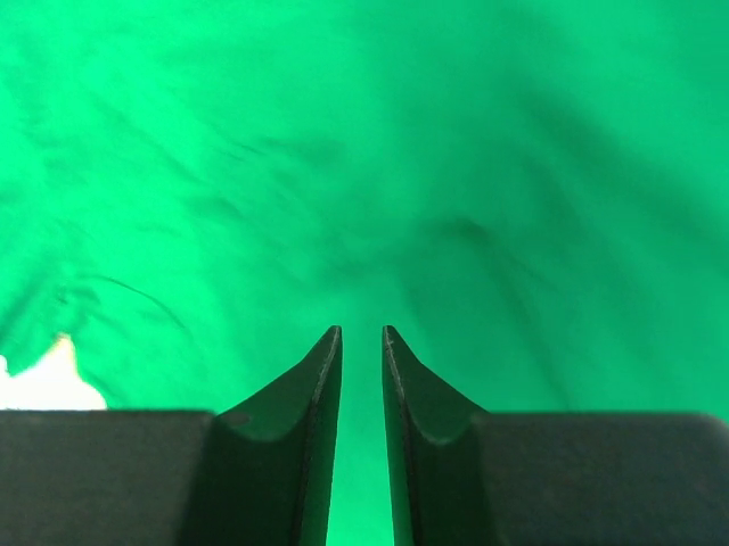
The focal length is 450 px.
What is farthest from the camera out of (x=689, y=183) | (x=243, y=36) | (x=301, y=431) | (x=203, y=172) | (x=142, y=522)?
(x=203, y=172)

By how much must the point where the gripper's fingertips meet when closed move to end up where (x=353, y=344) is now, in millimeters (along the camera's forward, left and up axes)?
(51, 4, -10)

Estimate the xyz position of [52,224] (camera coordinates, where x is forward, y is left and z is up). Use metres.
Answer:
(0.238, 0.168, 0.029)

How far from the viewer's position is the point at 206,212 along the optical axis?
20.8 cm

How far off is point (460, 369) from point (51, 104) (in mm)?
235

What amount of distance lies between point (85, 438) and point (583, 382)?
17.6 cm

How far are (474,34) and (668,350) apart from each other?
0.433 ft

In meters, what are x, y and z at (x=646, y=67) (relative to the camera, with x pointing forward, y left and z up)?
(0.142, -0.091, 0.068)

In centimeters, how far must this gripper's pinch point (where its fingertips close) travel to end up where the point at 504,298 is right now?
6.2

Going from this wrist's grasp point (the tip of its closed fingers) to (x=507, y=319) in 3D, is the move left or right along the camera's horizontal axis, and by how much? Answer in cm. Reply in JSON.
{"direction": "right", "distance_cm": 5.7}

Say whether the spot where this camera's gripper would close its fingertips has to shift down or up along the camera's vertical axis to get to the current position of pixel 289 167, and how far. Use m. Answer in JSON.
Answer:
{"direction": "up", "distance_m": 0.066}

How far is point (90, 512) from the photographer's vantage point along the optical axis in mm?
30

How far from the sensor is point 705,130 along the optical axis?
0.141m

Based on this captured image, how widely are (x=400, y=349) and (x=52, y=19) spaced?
23.0 cm

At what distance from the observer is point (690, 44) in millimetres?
137

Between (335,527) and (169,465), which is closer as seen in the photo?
(169,465)

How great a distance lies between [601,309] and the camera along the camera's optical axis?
0.536ft

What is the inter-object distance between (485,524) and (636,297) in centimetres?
15.6

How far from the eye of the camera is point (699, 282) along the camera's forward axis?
0.496 feet

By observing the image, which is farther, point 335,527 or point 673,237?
point 335,527

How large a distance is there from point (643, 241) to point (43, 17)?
0.915 ft

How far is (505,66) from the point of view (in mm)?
154

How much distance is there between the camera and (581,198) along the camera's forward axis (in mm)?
158

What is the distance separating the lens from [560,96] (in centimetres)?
15.2

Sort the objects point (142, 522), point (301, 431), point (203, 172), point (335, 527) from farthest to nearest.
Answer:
point (335, 527) > point (203, 172) > point (301, 431) > point (142, 522)

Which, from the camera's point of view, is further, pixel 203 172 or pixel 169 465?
pixel 203 172

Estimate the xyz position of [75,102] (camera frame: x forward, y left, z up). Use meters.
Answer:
(0.216, 0.141, 0.086)
